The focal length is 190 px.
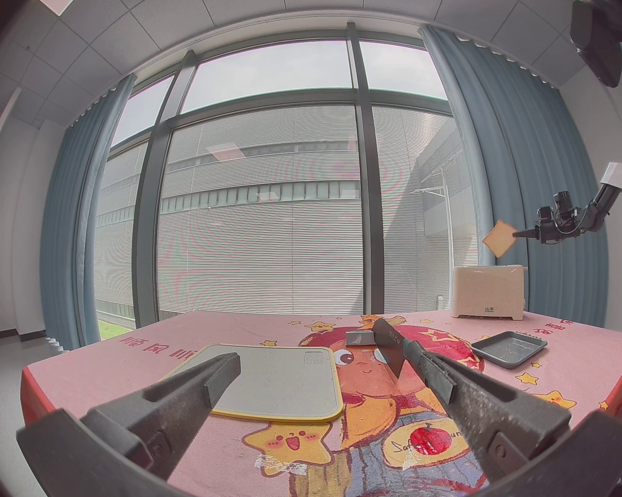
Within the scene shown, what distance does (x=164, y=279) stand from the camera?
3.527 ft

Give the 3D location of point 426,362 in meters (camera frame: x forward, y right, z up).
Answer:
(0.078, 0.058, -0.057)

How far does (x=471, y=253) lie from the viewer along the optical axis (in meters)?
0.883

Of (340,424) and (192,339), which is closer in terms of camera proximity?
(340,424)

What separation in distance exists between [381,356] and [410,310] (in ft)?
2.346

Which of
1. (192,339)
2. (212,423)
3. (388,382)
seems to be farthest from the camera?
(192,339)

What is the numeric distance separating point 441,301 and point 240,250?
1.127 metres

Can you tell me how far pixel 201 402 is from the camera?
0.195ft

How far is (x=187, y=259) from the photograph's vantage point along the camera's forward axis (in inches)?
41.91

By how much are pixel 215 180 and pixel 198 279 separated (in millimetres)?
601

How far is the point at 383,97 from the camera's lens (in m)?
1.010

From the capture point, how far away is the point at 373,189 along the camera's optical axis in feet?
2.960

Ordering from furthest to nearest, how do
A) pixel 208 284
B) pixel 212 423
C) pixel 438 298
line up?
pixel 208 284, pixel 438 298, pixel 212 423

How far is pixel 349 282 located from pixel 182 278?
38.68 inches

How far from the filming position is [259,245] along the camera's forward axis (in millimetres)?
1021

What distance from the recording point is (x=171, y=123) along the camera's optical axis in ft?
3.811

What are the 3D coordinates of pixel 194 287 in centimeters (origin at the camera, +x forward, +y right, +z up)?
(104.4, -69.3, -22.1)

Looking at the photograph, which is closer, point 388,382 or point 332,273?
point 388,382

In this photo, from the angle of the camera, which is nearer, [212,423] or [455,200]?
[212,423]

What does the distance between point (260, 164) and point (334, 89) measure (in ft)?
2.223

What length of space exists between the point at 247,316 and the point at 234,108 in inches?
52.44

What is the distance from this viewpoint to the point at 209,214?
107.1 centimetres

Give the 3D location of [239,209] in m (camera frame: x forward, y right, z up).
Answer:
(1.050, -0.400, 0.219)
